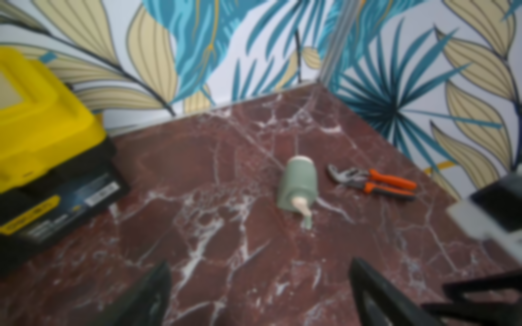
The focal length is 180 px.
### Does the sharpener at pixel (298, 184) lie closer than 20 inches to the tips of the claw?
Yes.

